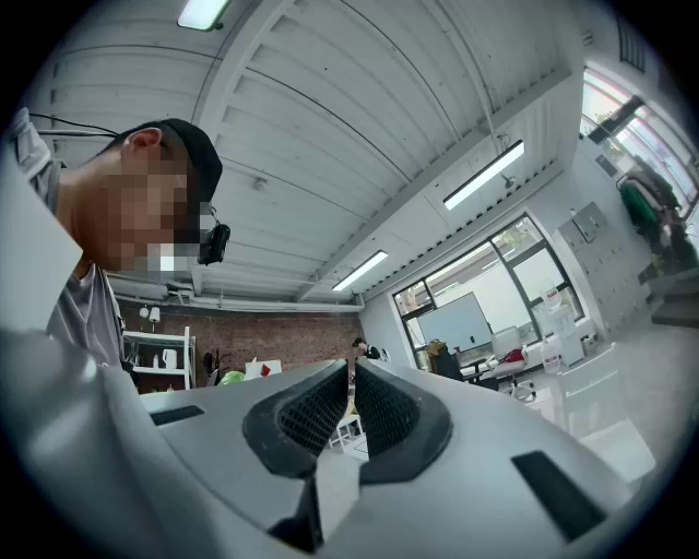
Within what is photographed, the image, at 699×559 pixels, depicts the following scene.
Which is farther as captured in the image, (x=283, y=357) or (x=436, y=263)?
(x=436, y=263)

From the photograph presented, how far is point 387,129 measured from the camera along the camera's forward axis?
111.3cm

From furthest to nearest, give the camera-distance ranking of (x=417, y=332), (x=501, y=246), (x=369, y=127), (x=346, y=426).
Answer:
(x=417, y=332) → (x=501, y=246) → (x=346, y=426) → (x=369, y=127)

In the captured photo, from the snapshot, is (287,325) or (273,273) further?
(287,325)

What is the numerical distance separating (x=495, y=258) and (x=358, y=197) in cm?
290.8

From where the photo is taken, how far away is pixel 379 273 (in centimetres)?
364.3

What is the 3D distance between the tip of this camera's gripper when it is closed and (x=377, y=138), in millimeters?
1702

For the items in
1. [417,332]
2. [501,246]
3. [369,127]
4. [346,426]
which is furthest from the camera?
[417,332]

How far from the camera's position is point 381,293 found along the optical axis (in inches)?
167.06

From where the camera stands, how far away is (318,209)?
5.767 ft

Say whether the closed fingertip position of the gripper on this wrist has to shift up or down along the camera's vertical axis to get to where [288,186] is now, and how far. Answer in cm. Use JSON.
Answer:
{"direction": "up", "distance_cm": 96.0}

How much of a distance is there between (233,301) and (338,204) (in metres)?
2.25

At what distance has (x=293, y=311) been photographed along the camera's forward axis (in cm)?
335.2

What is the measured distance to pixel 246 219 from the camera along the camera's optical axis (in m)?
1.59

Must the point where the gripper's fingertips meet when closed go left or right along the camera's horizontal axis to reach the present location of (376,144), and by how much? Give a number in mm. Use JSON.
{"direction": "right", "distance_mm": 230}

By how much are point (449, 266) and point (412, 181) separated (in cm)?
237.9

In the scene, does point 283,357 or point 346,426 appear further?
point 283,357

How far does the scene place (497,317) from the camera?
2470 millimetres

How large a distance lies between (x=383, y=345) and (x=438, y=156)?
3.93m

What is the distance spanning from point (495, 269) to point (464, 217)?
1.19 meters

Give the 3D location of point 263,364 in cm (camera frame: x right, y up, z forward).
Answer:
(-125.5, -120.7, 205.1)

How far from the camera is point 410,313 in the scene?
151.11 inches

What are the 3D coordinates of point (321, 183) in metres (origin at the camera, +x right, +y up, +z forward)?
(-0.295, 0.952, 1.486)

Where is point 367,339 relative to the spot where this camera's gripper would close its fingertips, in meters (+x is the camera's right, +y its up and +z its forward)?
(0.447, -1.572, 4.263)

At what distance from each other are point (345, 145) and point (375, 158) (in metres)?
0.32

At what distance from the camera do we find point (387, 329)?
3974 mm

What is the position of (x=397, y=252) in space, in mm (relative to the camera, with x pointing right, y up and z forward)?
(861, 515, 3036)
